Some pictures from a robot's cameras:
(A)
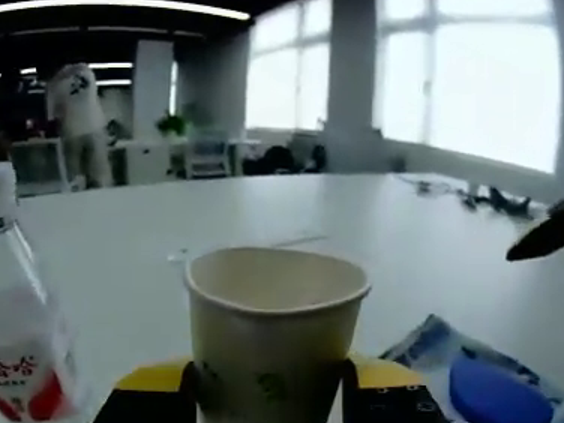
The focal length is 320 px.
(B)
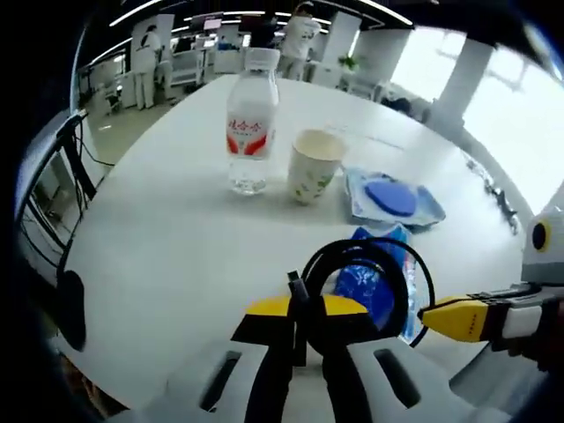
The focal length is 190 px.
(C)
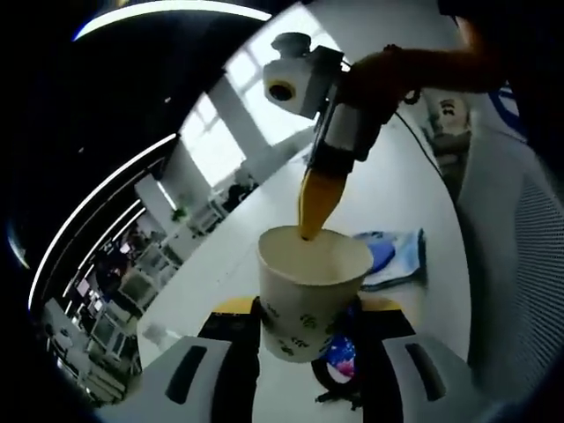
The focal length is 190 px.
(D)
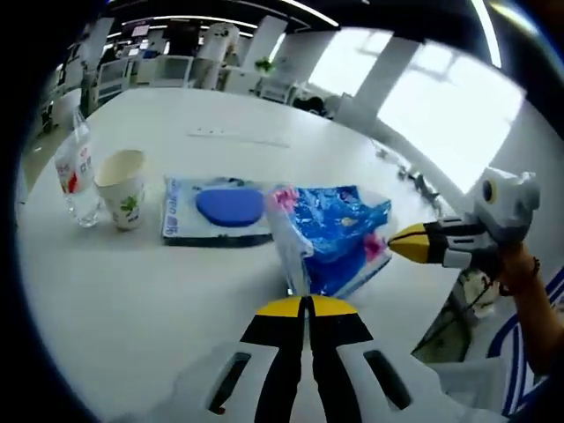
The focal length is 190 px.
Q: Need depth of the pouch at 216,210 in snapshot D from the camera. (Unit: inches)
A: 9.4 inches.
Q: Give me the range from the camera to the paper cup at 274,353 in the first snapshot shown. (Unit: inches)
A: 3.1 inches.
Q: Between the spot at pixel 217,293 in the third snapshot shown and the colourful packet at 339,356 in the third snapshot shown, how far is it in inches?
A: 16.1 inches.
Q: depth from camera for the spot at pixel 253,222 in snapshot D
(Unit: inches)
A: 10.1 inches.
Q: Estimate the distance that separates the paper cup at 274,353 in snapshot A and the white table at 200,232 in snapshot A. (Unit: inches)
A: 19.3 inches.
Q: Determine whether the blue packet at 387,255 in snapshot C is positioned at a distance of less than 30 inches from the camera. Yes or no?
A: Yes.
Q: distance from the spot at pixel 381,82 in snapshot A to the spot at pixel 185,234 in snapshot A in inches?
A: 105.4 inches.
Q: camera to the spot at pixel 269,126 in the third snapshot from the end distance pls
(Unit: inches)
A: 6.7 inches.
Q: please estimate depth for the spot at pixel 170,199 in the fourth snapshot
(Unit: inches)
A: 8.0 inches.
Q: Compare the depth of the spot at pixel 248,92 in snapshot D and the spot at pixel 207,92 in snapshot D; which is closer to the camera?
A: The spot at pixel 207,92 in snapshot D.
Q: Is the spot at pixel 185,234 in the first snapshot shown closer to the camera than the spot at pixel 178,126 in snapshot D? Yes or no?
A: No.
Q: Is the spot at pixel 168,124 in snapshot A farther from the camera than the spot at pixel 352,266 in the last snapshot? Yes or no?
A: Yes.
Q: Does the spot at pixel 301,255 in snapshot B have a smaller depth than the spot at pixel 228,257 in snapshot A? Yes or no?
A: No.
